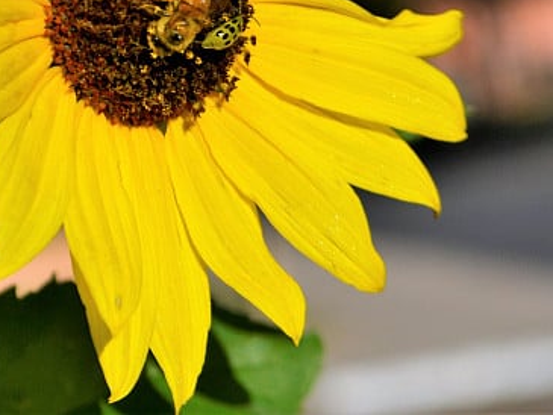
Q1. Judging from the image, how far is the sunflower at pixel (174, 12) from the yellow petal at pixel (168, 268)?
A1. The direct distance between the sunflower at pixel (174, 12) and the yellow petal at pixel (168, 268) works out to 54mm.

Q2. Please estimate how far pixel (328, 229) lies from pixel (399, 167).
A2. Pixel (328, 229) and pixel (399, 167) sit about 15mm from each other.

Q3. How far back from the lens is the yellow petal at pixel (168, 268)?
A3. Looking through the camera, the yellow petal at pixel (168, 268) is about 339mm away.

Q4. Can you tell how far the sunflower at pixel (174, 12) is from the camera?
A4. The sunflower at pixel (174, 12) appears at a camera distance of 377mm.

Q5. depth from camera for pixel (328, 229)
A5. Seen from the camera, pixel (328, 229) lies at a depth of 346mm.

